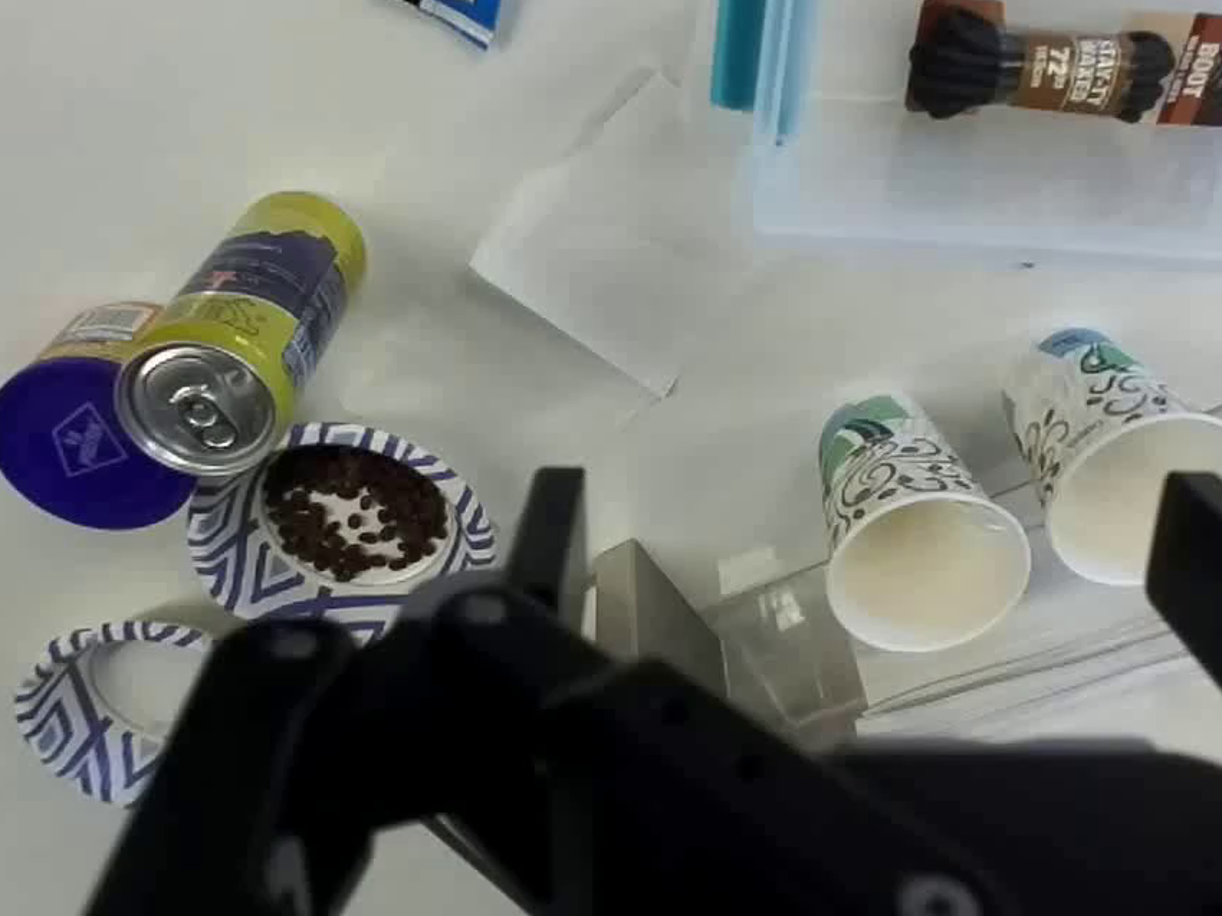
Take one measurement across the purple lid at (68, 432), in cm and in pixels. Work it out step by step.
True size ≈ 8.3 cm
Edge pixels: (25, 367), (132, 526)
Size in the image = √((132 - 25)² + (526 - 367)²) = 192 px
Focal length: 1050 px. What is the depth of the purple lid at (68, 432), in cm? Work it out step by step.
Distance from the camera = focal length · true size / size in the image = 1050 · 8.3 / 192 = 45.4 cm
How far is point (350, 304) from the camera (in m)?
0.499
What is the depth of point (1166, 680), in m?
0.485
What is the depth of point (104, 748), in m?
0.610
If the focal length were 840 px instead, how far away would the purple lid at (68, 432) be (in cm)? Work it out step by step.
Distance from the camera = focal length · true size / size in the image = 840 · 8.3 / 192 = 36.3 cm
